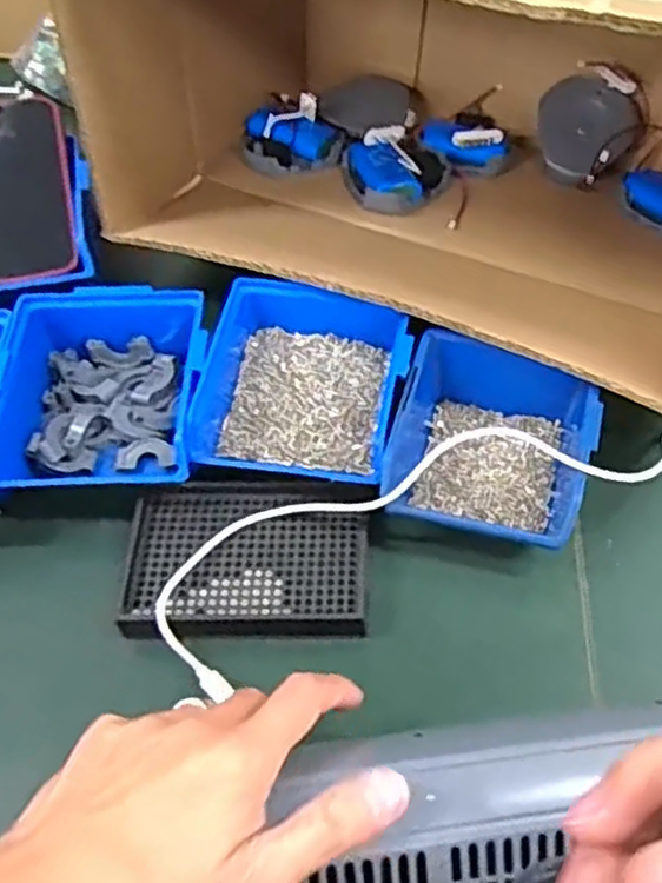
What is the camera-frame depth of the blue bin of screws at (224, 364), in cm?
53.5
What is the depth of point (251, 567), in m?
0.476
